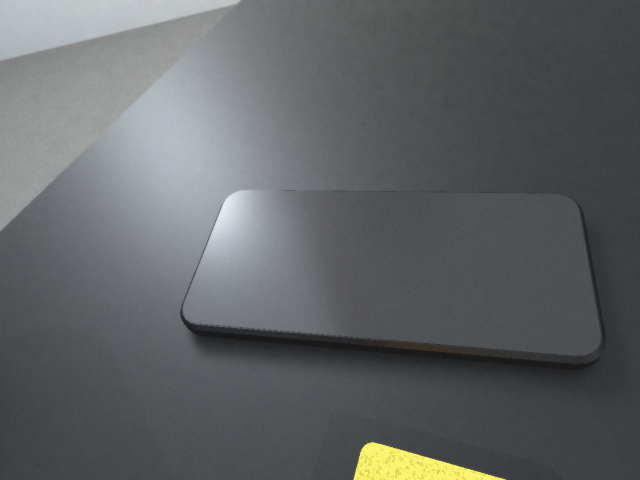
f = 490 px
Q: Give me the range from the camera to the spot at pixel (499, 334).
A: 165 mm
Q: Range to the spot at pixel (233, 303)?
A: 193 mm
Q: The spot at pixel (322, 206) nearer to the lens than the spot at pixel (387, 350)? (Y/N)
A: N
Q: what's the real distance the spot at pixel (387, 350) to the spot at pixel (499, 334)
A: 38 mm
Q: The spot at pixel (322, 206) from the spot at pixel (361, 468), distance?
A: 115 mm
